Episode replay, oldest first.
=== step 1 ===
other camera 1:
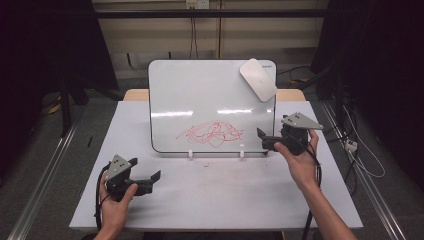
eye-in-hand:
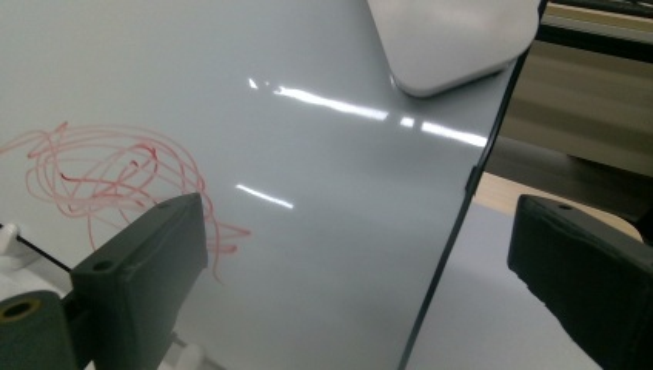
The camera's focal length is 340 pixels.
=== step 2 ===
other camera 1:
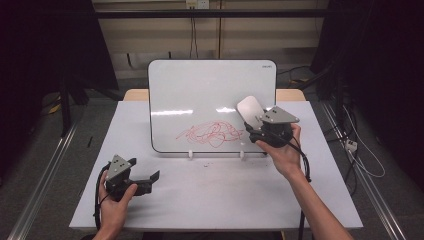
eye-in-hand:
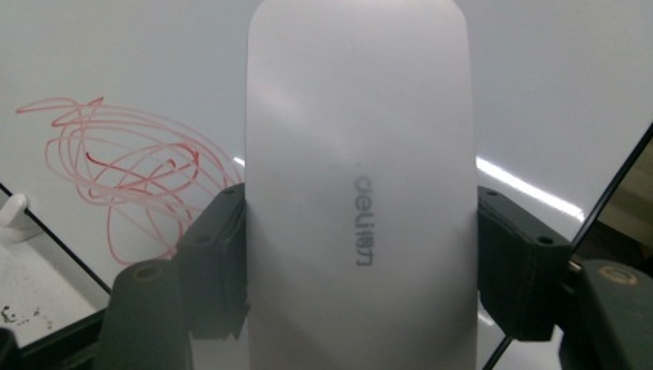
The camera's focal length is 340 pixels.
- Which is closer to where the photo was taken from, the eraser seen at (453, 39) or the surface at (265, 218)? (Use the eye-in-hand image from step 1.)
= eraser seen at (453, 39)
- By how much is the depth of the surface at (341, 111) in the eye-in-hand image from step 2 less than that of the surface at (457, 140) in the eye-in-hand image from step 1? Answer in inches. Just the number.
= 3.0
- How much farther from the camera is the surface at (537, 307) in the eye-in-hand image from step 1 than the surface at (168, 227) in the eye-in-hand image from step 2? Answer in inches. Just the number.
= 2.9
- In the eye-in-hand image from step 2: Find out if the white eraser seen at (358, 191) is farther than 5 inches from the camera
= No.
